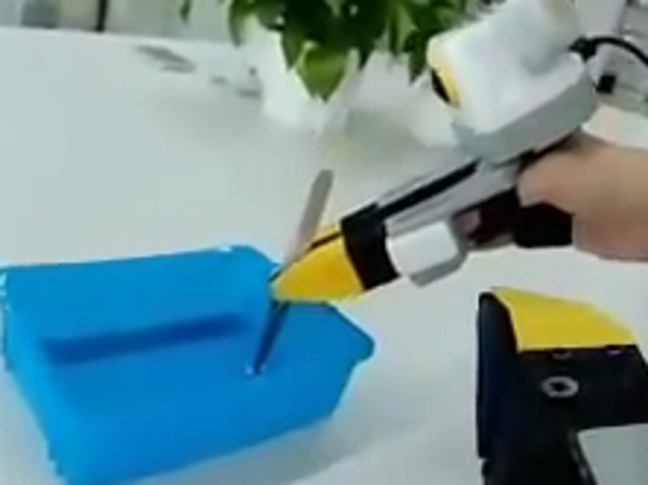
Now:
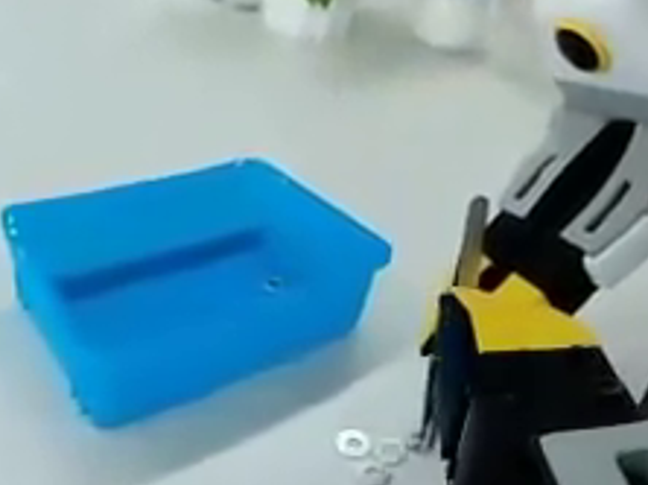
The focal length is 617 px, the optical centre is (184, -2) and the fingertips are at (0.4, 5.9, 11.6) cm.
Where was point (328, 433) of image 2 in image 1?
out of view
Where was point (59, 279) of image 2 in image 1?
[46, 342]
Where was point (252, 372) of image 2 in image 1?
[226, 450]
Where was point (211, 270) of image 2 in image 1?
[193, 349]
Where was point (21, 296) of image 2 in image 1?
[6, 355]
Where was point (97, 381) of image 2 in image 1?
[75, 444]
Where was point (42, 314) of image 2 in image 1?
[25, 374]
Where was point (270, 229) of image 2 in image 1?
[253, 315]
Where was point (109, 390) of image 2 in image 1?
[86, 453]
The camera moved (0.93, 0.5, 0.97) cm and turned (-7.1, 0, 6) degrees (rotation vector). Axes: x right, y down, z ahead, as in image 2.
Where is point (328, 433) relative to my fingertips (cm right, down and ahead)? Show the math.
Same point in image 1: out of view, so can't triangulate
Depth by eye ≈ 22.0 cm
Right of the camera ≈ 6.4 cm
Down from the camera ≈ 19.4 cm
From the fingertips = (right, down, depth) − fingertips = (6.4, 19.4, 22.0) − (0.4, 5.9, 11.6) = (6.0, 13.5, 10.4) cm
Between the fingers? no
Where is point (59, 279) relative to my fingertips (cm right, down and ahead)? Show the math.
Same point in image 1: (46, 342)
Lens distortion: too large to triangulate
Depth by eye ≈ 31.2 cm
Right of the camera ≈ -6.9 cm
Down from the camera ≈ 15.5 cm
From the fingertips = (right, down, depth) − fingertips = (-6.9, 15.5, 31.2) − (0.4, 5.9, 11.6) = (-7.3, 9.6, 19.6) cm
Between the fingers? no
